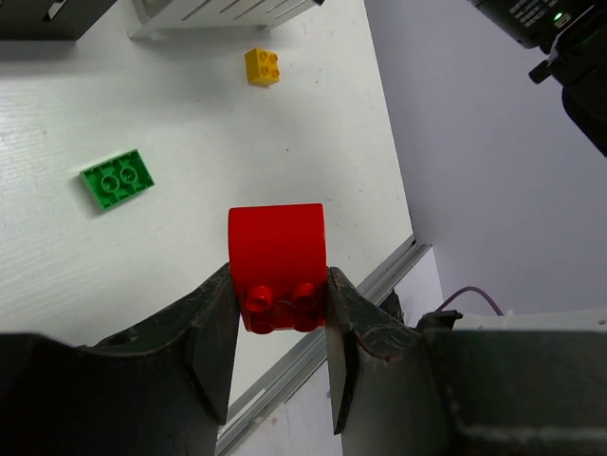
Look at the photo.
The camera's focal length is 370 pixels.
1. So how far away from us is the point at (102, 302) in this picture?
Around 29.2 centimetres
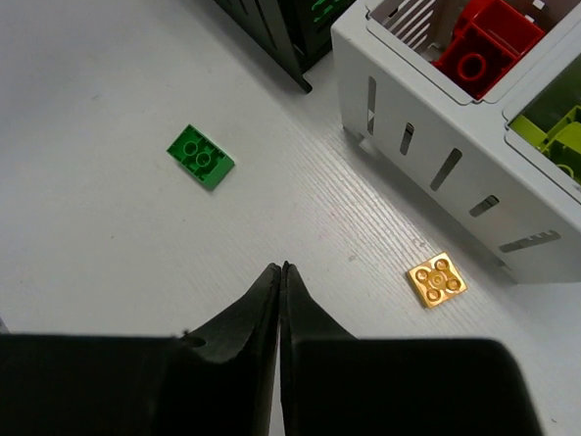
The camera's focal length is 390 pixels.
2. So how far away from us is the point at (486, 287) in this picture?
Around 28.7 centimetres
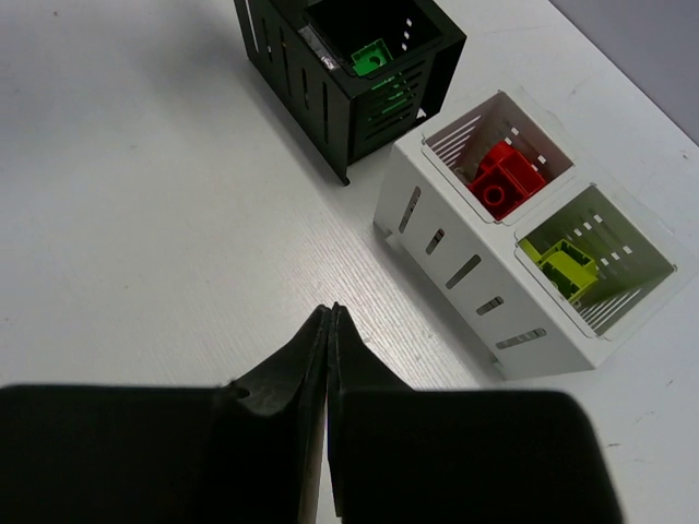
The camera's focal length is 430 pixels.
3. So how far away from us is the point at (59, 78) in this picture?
Around 44.6 centimetres
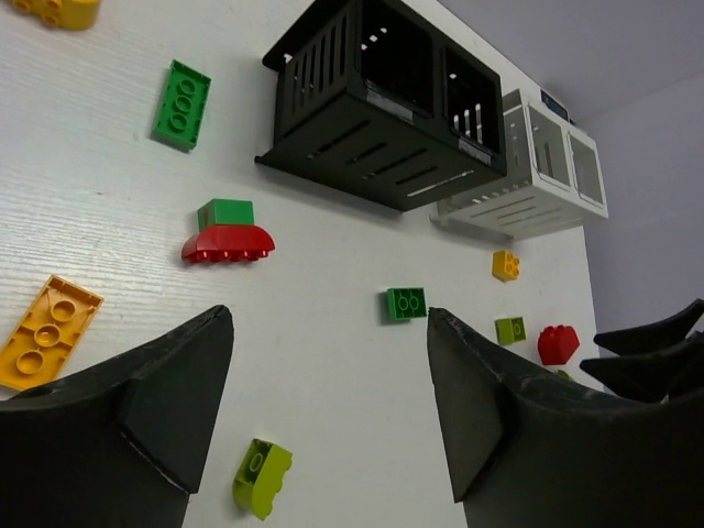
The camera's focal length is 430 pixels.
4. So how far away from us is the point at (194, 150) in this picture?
Around 34.4 centimetres
